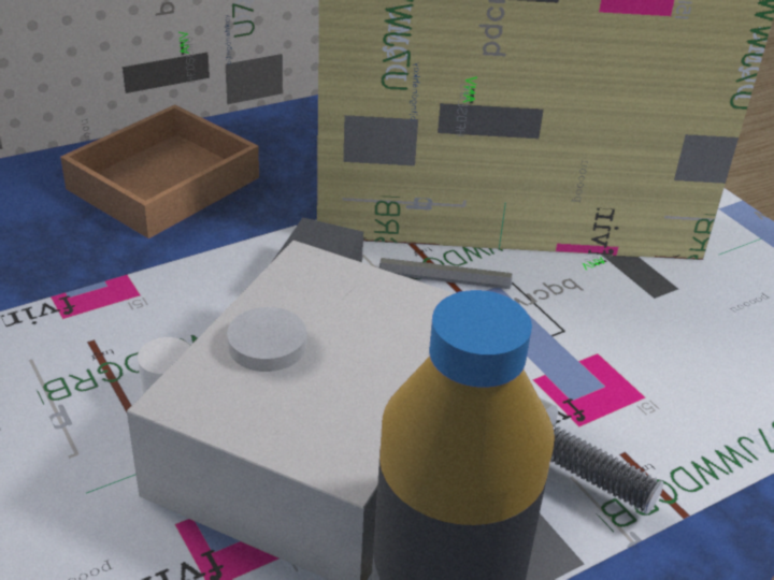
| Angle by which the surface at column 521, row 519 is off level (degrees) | 90° |
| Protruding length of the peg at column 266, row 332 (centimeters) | 0.7 cm |
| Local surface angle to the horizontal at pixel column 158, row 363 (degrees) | 0° |
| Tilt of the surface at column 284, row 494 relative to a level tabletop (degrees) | 90° |
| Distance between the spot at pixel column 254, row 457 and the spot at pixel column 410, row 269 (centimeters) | 19.6 cm |
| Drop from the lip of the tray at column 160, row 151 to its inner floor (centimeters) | 1.9 cm |
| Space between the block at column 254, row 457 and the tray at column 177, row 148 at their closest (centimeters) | 10.9 cm |
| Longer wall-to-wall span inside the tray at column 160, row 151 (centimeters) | 8.1 cm |
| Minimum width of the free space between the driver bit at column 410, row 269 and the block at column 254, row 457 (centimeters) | 5.4 cm |
